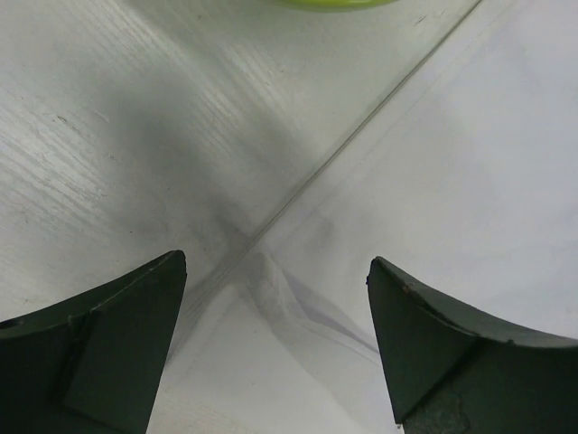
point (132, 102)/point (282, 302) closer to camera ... point (132, 102)
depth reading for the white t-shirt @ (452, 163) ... 19.1 cm
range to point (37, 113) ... 13.0 cm
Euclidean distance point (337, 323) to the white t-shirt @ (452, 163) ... 11.0 cm
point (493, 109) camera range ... 18.7 cm
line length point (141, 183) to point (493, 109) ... 18.1 cm
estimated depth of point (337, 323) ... 20.7 cm
